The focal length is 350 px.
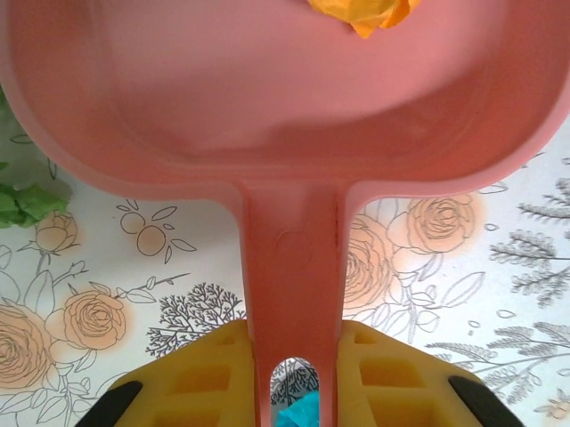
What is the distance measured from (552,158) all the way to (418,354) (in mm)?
108

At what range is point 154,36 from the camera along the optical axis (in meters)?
0.109

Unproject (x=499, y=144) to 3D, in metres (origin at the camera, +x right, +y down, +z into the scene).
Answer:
(0.053, -0.018, 0.087)

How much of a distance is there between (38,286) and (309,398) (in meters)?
0.120

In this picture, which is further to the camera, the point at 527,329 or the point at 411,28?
the point at 527,329

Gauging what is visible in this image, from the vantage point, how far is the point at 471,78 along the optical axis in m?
0.104

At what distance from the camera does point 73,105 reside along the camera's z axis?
0.307ft

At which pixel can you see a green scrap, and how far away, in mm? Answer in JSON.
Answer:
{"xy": [27, 203], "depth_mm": 120}

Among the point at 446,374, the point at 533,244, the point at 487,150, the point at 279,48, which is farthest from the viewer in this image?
the point at 533,244

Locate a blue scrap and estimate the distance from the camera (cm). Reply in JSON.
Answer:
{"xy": [298, 414], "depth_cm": 13.4}

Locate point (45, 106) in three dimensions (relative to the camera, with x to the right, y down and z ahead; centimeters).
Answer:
(-5.9, -2.6, 8.3)

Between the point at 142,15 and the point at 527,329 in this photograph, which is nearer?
the point at 142,15

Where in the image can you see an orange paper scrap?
[365,12]

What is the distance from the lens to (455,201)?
0.440 feet

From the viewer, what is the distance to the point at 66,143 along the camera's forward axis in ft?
0.264

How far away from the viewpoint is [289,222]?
0.075m

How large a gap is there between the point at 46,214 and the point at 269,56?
0.324ft

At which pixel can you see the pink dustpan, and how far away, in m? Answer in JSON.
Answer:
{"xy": [267, 116], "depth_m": 0.113}

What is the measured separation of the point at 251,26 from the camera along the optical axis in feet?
0.357

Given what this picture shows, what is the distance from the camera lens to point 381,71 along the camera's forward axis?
0.109 meters

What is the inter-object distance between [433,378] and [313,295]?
0.028 meters
